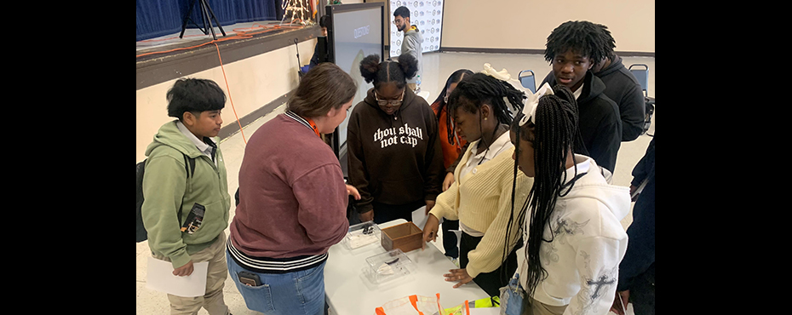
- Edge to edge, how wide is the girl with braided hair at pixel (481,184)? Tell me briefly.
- Maybe 1.2 ft.
